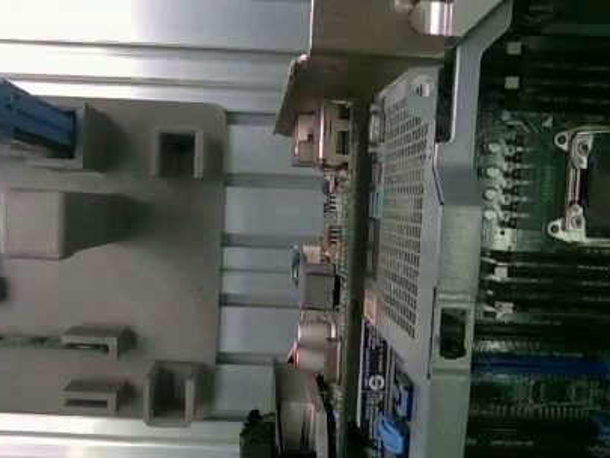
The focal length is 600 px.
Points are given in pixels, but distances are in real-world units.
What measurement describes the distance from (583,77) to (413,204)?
0.185m

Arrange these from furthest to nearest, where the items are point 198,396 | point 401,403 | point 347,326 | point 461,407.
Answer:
1. point 198,396
2. point 401,403
3. point 461,407
4. point 347,326

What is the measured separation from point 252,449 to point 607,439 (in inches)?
13.53

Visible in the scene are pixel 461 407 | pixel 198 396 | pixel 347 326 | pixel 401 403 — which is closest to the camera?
pixel 347 326

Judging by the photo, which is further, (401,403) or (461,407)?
(401,403)

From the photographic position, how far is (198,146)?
1.114 ft

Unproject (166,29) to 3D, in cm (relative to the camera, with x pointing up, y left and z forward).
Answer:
(12.7, 8.8, 37.9)

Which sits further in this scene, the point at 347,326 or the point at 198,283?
the point at 198,283

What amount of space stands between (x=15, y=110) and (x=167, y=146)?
10.1 centimetres

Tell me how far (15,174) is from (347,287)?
304 mm

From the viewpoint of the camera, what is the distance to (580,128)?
1.245ft

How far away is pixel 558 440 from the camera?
0.387 meters

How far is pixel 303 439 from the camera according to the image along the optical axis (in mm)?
131

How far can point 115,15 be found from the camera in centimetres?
37.7

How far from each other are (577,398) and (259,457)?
1.081 feet

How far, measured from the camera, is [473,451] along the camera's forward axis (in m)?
0.385

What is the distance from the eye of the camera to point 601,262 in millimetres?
383

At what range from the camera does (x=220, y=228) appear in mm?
382

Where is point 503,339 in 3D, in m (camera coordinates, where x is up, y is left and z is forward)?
(-0.071, -0.126, 0.381)

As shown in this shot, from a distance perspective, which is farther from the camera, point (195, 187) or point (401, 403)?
point (195, 187)

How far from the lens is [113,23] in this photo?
377 mm

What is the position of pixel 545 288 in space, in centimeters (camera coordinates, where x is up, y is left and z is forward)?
(-3.8, -15.2, 38.1)

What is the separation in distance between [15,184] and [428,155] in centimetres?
26.4
